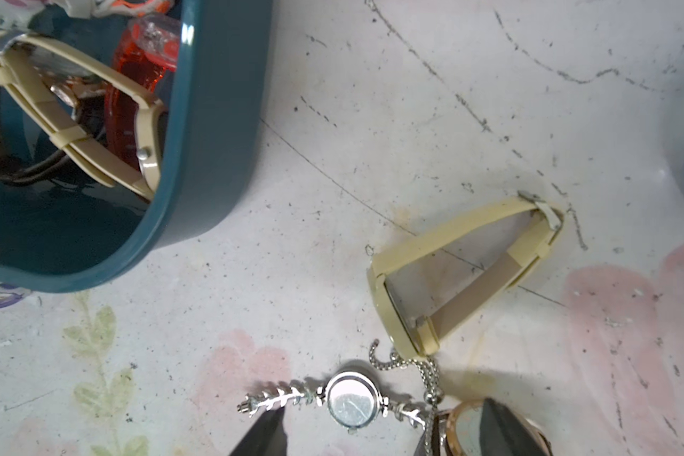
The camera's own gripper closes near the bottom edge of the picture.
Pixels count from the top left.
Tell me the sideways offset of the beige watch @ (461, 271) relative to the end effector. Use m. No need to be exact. right: 0.03 m
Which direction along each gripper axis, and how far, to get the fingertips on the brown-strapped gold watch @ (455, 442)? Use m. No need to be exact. right: 0.03 m; down: 0.04 m; forward: 0.03 m
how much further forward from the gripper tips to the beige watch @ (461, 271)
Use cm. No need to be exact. 7 cm
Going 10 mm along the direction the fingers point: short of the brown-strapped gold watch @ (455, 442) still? yep
